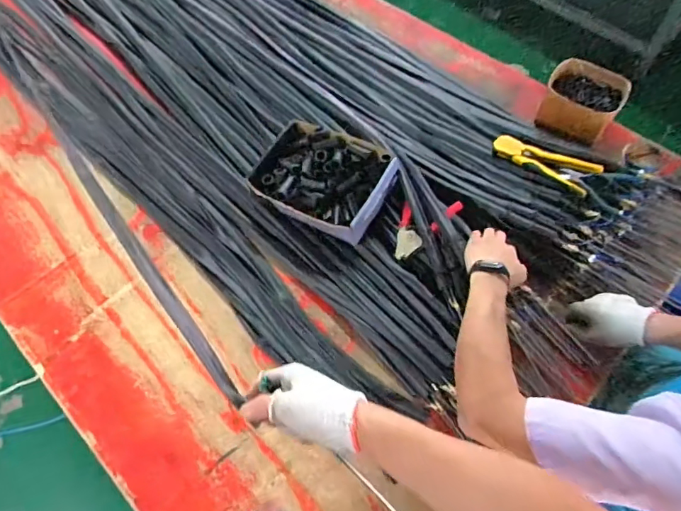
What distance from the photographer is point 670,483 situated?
0.468 metres

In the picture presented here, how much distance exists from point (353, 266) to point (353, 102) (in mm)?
413

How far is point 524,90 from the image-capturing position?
1.131m

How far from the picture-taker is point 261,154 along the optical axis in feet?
3.437

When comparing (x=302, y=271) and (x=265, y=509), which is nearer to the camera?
(x=265, y=509)

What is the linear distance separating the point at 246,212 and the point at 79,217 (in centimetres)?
37.2

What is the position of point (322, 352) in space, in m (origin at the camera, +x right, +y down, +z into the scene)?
(-0.031, 0.170, 0.858)

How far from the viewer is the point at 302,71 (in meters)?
1.187

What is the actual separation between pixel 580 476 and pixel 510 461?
0.429 ft

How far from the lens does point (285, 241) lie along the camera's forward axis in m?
0.965

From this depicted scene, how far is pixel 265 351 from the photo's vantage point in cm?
88.4

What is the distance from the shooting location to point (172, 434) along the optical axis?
0.809m

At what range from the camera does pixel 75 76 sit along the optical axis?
4.106 feet

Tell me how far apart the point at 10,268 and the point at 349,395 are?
33.51 inches

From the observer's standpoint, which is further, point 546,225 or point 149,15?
point 149,15

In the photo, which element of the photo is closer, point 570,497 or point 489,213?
point 570,497

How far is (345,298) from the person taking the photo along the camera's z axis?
0.894m

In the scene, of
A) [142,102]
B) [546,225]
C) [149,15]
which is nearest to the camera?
[546,225]

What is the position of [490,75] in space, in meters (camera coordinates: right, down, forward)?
(0.374, -0.449, 1.214)

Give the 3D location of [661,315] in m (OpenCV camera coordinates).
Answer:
(0.475, 0.088, 0.726)

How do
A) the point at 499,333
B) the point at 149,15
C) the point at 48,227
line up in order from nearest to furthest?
the point at 499,333, the point at 48,227, the point at 149,15

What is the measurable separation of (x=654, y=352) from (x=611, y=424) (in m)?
0.330

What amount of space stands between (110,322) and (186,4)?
0.939m
